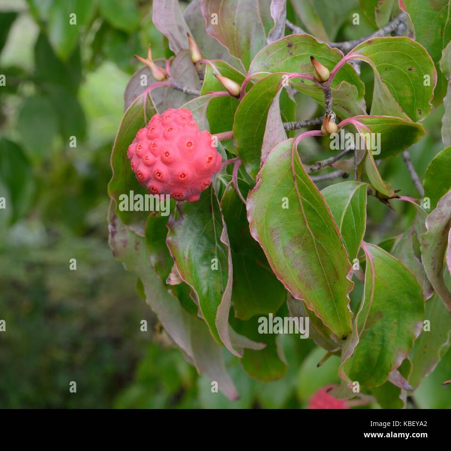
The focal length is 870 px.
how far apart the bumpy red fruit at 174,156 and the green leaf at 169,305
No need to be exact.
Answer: 2 inches
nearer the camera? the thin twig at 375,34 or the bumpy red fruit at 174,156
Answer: the bumpy red fruit
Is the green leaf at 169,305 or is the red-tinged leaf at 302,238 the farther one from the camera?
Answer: the green leaf
